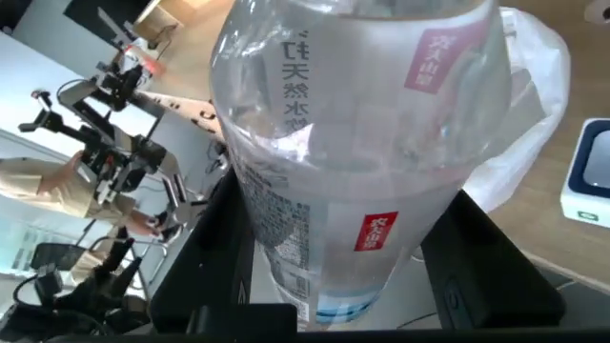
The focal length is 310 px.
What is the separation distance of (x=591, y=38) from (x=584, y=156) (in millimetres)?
243

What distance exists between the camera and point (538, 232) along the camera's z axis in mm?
413

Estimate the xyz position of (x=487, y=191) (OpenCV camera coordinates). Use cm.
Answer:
(24.2, 2.6, 40.6)

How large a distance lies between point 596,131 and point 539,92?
0.078 m

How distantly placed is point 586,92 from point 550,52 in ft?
0.282

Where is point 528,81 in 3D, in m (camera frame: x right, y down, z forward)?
(0.308, -0.123, 0.420)

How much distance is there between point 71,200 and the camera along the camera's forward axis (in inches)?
81.01

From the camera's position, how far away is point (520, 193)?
45.7cm

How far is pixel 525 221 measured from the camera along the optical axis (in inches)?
16.98

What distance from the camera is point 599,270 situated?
1.181 feet

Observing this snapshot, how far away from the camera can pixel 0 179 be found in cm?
184.0

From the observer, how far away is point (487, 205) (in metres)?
0.410

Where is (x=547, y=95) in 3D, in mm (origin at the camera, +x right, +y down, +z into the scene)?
(323, -100, 407)

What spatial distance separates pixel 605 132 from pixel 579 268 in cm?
16.6

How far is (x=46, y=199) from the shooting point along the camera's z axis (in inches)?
78.34

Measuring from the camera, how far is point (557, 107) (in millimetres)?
399

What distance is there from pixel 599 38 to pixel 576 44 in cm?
2.6
